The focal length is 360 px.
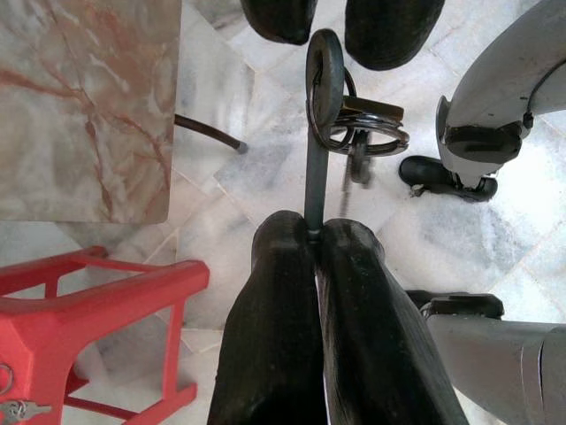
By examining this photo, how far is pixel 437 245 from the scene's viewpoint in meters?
0.742

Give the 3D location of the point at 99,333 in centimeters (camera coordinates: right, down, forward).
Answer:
(-28.6, 18.4, 54.9)

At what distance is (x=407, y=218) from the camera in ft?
2.487

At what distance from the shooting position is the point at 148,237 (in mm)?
899

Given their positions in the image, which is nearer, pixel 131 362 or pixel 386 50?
pixel 386 50

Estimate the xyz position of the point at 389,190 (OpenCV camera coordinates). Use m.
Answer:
(0.223, -0.048, 0.768)

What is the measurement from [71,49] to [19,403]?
438mm

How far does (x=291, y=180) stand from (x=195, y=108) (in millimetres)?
304

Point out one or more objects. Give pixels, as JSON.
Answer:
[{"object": "key ring", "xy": [328, 85]}]

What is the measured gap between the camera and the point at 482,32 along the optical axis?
0.743 metres

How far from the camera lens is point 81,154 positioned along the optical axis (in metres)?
0.446

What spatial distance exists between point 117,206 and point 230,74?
49.3 centimetres

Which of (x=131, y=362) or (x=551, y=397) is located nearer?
(x=551, y=397)

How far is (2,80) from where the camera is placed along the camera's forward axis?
349 mm

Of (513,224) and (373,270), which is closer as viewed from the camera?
(373,270)

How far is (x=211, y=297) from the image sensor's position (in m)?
0.865

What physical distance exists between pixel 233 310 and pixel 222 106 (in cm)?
85.7

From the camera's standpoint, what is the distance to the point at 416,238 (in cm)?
75.2
